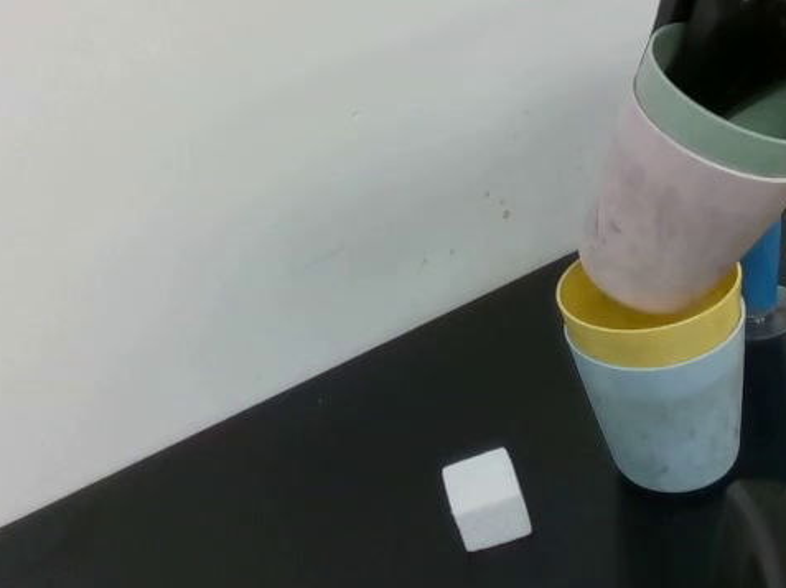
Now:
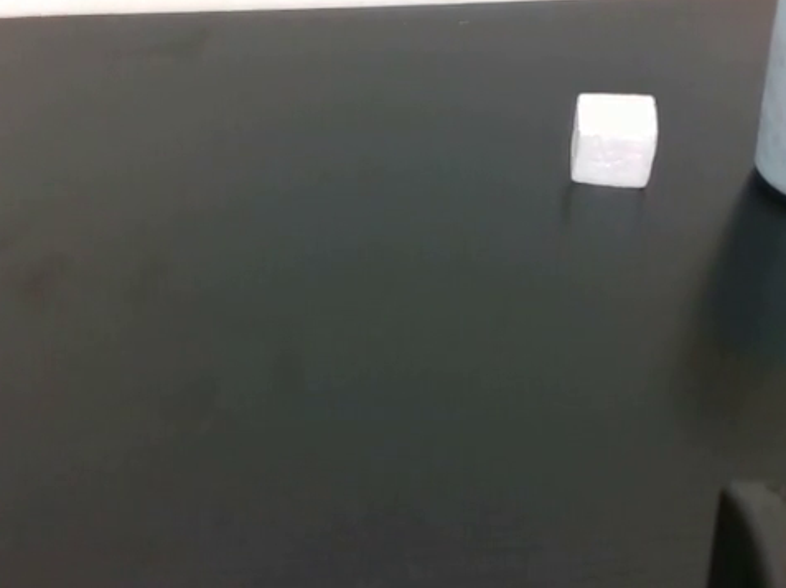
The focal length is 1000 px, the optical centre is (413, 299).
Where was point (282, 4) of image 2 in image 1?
[151, 446]
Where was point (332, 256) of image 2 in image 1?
out of view
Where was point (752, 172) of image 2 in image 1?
[619, 478]
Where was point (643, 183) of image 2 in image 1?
[529, 531]
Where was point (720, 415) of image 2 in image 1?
out of view
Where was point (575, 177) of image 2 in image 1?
[469, 548]
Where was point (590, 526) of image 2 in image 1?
out of view
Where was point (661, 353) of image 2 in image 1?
out of view
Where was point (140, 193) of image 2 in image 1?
out of view
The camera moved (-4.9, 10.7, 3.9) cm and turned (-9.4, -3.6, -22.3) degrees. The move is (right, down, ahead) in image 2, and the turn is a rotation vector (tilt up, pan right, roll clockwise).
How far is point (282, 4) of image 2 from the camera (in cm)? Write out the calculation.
In image 1: (151, 446)
Lens distortion: small
Without the rotation = (151, 446) rotated by (9.4, 3.6, 22.3) degrees = (212, 188)
Parallax in y = 188 - 4 = 184 px
Pixels from centre = 188 - 299 = -111 px
Depth = (focal length * move down - pixels from centre * move ahead) / parallax = (1000 * 10.7 - (-111) * 3.9) / 184 = (10700 - (-432.9)) / 184 = 11132.9 / 184 = 60.5 cm
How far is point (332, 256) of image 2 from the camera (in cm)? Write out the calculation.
In image 1: out of view, so can't triangulate
Depth: about 41.1 cm
